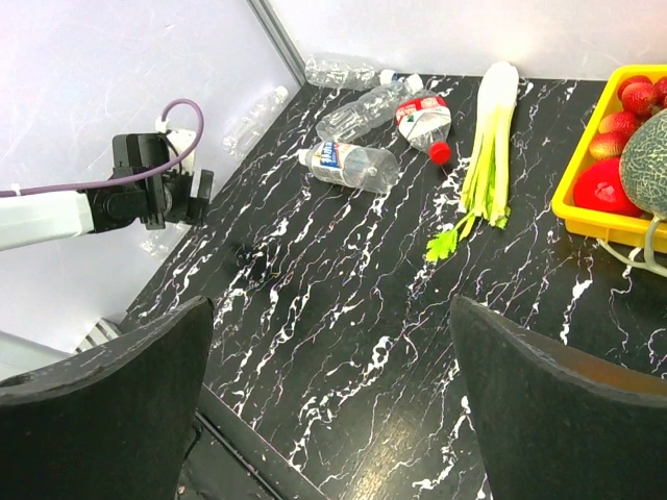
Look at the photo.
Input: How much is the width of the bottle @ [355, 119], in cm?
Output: 6.5 centimetres
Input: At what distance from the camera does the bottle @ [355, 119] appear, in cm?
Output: 75.8 centimetres
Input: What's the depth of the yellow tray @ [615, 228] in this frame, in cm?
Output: 44.0 centimetres
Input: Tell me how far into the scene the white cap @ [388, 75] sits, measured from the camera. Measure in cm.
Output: 80.7 centimetres
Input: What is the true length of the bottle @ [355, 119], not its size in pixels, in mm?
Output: 209 millimetres
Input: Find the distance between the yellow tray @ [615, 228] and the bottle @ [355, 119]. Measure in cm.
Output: 47.2 centimetres
